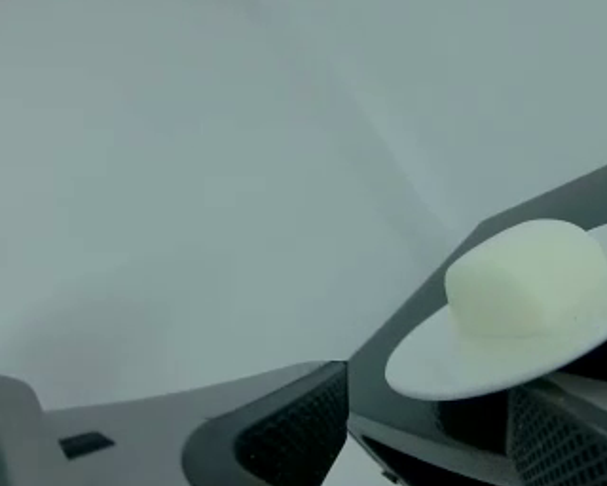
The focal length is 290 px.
<question>quick check: the spot at pixel column 327, row 420 or the spot at pixel column 439, row 19 closer to cam? Tell me briefly.</question>
<answer>The nearer one is the spot at pixel column 327, row 420.</answer>
<question>Judge whether the spot at pixel column 285, row 452 lies more than 3 cm away from the camera. (yes/no)</question>
<answer>Yes.</answer>
<question>If I drew a straight line from the spot at pixel column 604, row 103 to the spot at pixel column 439, row 19, how long would it be, in centimeters? Round it. Tell me briefly.</question>
<answer>I get 33 cm.</answer>
